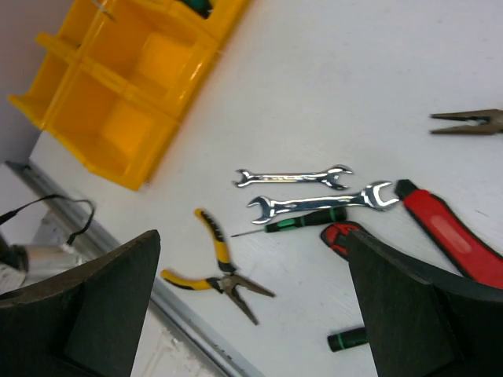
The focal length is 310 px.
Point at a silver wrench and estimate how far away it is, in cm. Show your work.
Pixel: (328, 177)
Opposite edges: (242, 177), (338, 177)
Size in the image = 338 − 242 = 96 px
True size ≈ 12.0 cm
Depth = focal length × true size / size in the image = 310 × 12.0 / 96 = 38.8 cm
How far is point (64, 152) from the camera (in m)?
0.560
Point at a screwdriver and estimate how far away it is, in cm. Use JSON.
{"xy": [332, 215], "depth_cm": 33.2}
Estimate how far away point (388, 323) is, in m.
0.102
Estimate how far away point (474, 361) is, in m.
0.064
